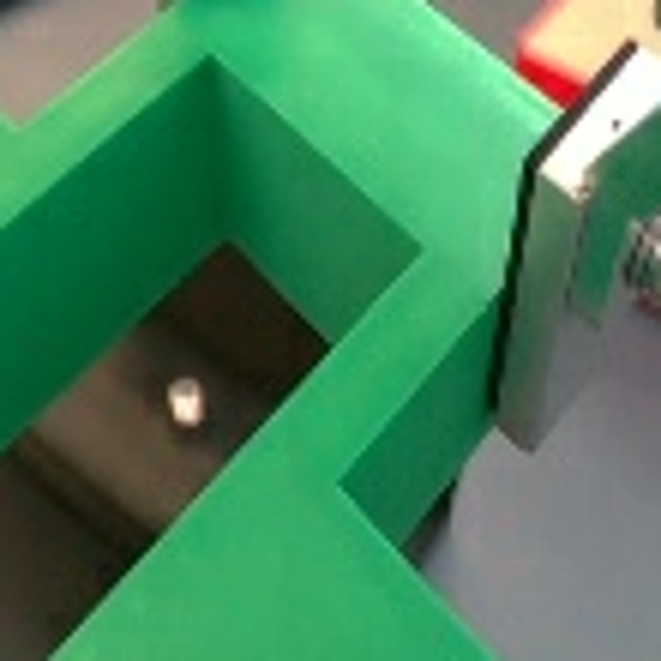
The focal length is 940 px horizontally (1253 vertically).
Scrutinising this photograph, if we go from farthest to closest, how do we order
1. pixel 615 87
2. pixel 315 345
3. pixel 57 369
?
1. pixel 315 345
2. pixel 57 369
3. pixel 615 87

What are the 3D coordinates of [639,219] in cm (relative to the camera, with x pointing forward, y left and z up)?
(11.2, -3.7, 1.0)

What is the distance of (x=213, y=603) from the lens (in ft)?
0.34

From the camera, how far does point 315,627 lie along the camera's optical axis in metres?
0.10

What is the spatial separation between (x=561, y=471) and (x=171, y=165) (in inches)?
6.96

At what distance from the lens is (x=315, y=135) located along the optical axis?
0.457 ft

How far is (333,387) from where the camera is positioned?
118 mm

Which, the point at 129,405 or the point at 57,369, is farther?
the point at 129,405

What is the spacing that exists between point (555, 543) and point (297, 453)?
6.95 inches

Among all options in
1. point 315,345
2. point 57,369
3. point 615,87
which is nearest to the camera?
point 615,87

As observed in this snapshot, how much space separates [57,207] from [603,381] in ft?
0.74

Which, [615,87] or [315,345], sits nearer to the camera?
[615,87]

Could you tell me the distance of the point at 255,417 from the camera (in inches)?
10.85

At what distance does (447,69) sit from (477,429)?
41 mm

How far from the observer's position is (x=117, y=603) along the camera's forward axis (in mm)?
103

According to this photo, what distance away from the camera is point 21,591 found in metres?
0.24

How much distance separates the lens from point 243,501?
110 mm

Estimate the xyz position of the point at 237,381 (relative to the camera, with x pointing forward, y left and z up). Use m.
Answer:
(0.284, 0.028, -0.012)

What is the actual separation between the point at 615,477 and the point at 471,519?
0.170 ft

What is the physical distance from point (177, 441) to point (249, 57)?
13.5 cm

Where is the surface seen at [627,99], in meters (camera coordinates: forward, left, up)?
(0.114, -0.035, 0.021)

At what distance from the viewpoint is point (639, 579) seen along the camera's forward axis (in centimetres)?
26.7
